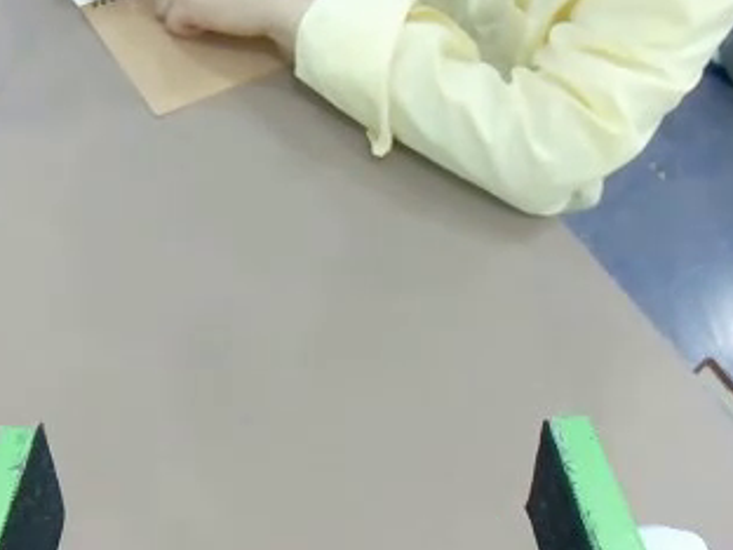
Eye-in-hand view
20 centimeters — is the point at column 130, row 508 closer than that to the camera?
no
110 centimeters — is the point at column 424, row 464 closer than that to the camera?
yes
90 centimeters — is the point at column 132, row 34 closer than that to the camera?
yes
